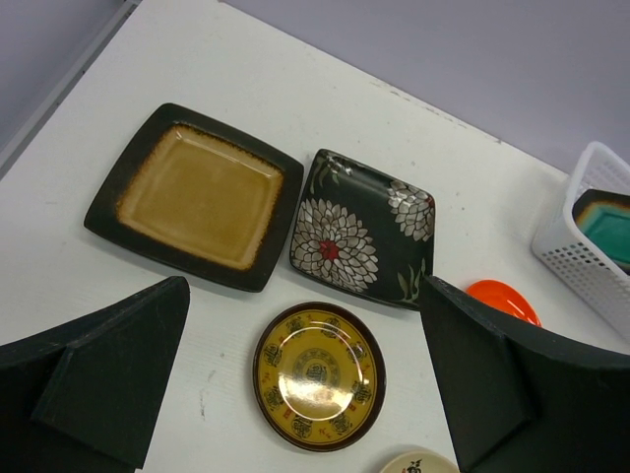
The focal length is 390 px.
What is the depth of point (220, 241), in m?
0.423
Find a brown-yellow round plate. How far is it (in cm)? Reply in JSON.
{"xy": [318, 374], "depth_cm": 40.6}
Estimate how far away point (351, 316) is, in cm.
43.5
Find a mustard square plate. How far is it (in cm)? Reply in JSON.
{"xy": [200, 194], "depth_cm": 43.8}
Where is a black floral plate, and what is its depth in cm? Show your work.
Location: (359, 227)
Edges: (299, 205), (432, 260)
Apparent span = √((432 - 299)² + (260 - 205)²) = 144 px
Actual span ≈ 18.9 cm
Distance = focal length · actual span / apparent span = 390 · 18.9 / 144 = 51.2 cm
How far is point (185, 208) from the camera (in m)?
0.425
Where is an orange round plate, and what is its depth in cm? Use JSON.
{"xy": [504, 299], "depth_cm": 54.7}
